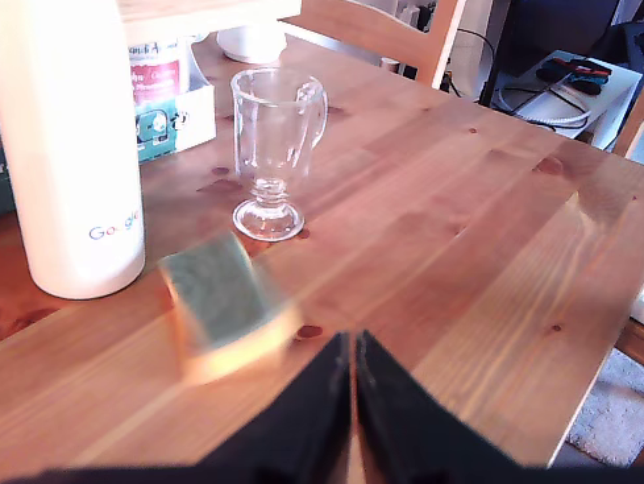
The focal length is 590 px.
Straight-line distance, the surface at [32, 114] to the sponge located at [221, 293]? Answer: A straight line from the surface at [32, 114] to the sponge located at [221, 293] would be 14.3 cm long.
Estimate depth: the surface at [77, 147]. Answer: The surface at [77, 147] has a depth from the camera of 32.4 cm.
